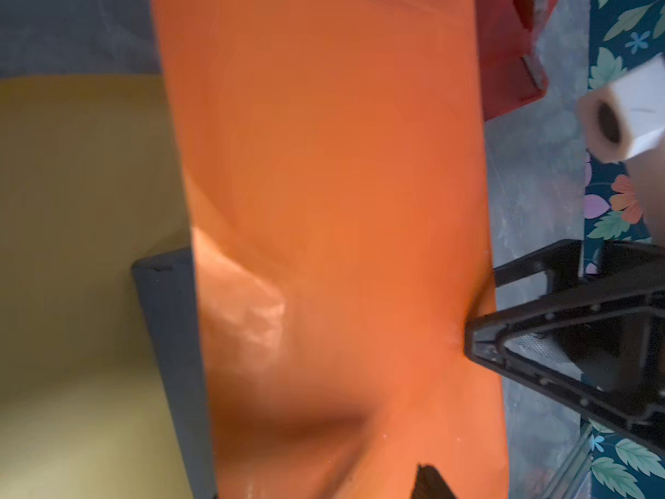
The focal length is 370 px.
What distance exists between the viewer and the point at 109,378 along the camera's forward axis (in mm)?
126

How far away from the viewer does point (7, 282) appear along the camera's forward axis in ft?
0.360

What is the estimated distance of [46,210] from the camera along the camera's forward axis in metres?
0.117

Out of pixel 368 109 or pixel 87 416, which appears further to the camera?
pixel 87 416

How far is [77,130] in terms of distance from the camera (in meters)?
0.123

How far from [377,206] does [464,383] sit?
9.4cm

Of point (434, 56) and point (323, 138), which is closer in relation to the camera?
point (323, 138)

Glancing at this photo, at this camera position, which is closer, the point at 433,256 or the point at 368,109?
the point at 368,109

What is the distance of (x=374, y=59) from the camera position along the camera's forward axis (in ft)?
0.298

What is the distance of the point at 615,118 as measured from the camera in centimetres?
15.7

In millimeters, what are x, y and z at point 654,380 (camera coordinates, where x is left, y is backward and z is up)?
(-118, -128, -45)

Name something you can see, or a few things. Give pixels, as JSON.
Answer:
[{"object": "box", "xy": [169, 345]}]

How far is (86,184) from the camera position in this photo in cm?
12.4

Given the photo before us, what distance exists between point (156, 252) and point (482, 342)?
0.431 ft

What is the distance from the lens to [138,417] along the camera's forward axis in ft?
0.433

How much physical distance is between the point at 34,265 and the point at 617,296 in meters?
0.197

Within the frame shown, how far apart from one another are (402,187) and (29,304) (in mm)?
117

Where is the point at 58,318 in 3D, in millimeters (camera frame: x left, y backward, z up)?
(88, -117, -21)
